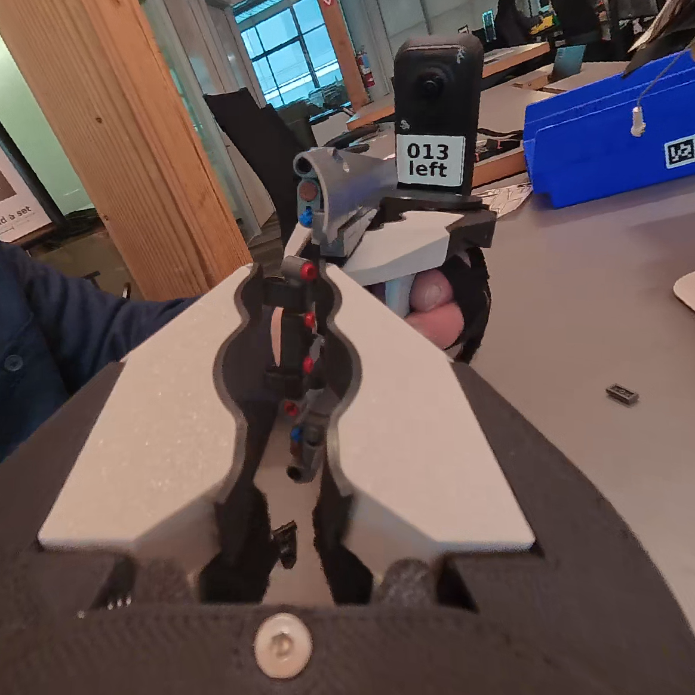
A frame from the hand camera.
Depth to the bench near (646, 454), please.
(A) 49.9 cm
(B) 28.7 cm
B
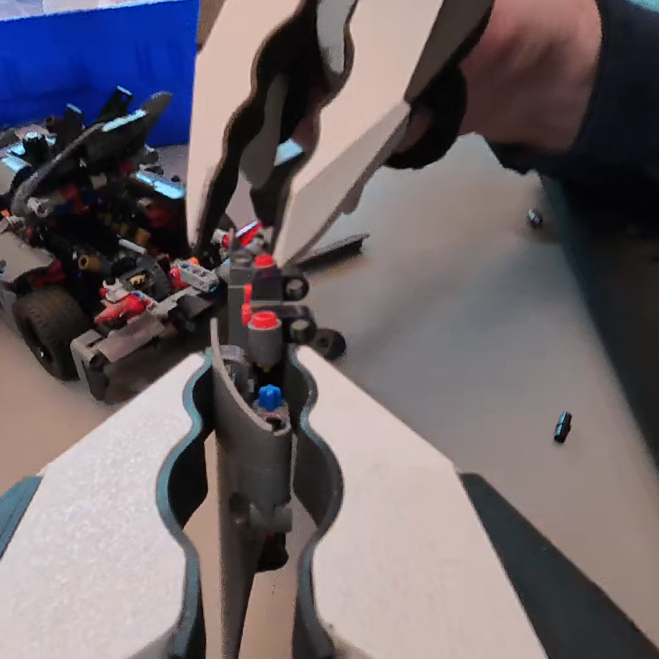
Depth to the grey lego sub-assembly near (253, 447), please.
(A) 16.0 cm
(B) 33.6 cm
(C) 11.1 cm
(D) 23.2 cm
C
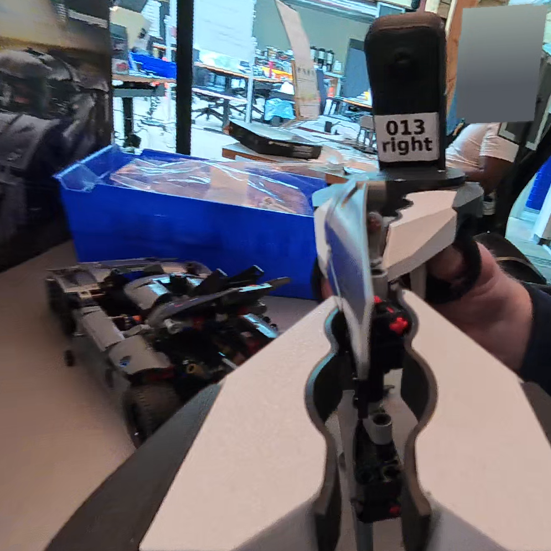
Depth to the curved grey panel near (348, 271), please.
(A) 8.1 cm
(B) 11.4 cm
B
